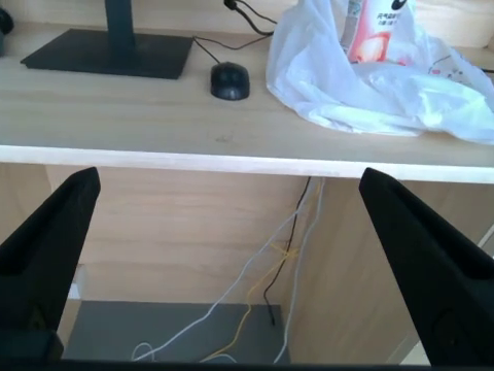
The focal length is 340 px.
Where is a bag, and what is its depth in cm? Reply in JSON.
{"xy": [421, 92], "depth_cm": 31.9}
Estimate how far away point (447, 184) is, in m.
0.482
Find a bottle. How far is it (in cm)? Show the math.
Position in the image: (364, 29)
Edge pixels: (346, 24), (391, 34)
Size in pixels = sqrt((391 - 346)^2 + (34 - 24)^2) = 46 px
True size ≈ 5.5 cm
Depth = focal length * true size / size in pixels = 340 * 5.5 / 46 = 40.7 cm
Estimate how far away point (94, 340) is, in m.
1.156
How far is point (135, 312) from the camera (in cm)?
123.8
